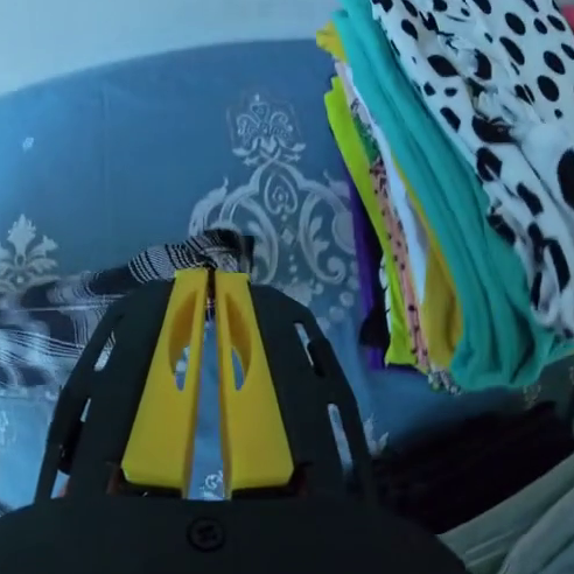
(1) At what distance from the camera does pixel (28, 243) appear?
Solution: 31.4 cm.
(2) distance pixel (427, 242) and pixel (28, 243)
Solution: 42.0 cm.
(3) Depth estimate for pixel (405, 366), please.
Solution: 30.7 cm.
